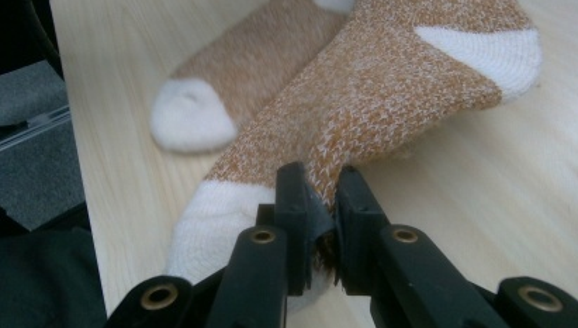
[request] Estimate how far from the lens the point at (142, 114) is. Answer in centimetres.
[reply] ~22.7 centimetres
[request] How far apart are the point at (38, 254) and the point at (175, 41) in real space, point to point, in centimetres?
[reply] ~22.6 centimetres
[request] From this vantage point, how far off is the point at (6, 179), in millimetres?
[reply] ~1014 millimetres
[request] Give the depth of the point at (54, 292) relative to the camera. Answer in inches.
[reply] ~9.6 inches
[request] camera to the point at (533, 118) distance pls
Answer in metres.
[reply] ~0.189 metres
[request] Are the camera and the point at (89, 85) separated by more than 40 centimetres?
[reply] Nope
